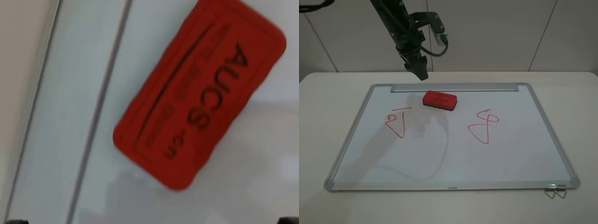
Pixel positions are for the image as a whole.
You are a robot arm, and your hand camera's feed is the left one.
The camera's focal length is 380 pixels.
Operator: Does the eraser at (201,89) stretch wider than 8.2cm? Reply YES or NO.
Robot: NO
Operator: Okay, and how long is the eraser at (201,89) (centimeters)? A rough figure will do. Just the number.
Robot: 11
Operator: Let me know the depth of the eraser at (201,89). In centimeters, please. A rough figure will do. Just the number.
Robot: 22
